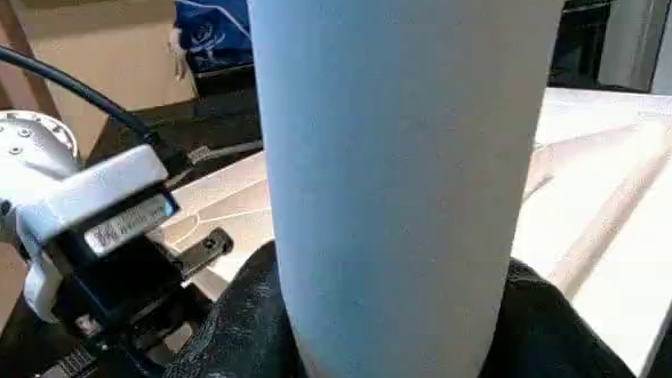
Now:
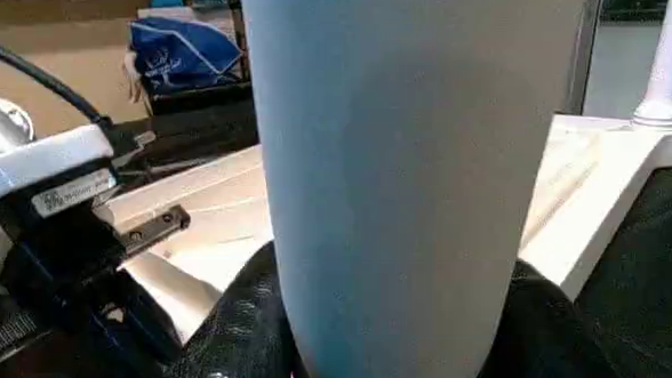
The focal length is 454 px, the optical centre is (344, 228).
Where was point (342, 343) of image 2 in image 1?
moved
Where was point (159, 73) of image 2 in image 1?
[204, 49]
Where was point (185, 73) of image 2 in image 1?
[229, 48]
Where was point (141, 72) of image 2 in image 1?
[186, 48]
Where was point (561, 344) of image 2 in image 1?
on the gripper
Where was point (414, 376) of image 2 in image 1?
moved
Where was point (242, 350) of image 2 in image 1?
on the gripper
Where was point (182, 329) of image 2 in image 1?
hidden
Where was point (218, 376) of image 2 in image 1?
on the gripper
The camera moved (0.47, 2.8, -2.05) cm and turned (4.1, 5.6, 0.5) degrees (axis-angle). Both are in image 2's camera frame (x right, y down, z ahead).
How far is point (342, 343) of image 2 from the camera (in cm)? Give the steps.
In image 1: it moved, so can't triangulate
Depth by eye: about 7.3 cm
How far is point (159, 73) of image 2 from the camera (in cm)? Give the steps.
In image 1: (204, 49)
Lens distortion: small
With the camera's turn undone = (204, 49) rotated by (-4.1, -5.6, -0.5) degrees = (157, 81)
Disparity in y = 81 - 73 = 8 px, too small to triangulate
Depth by eye: about 112.1 cm
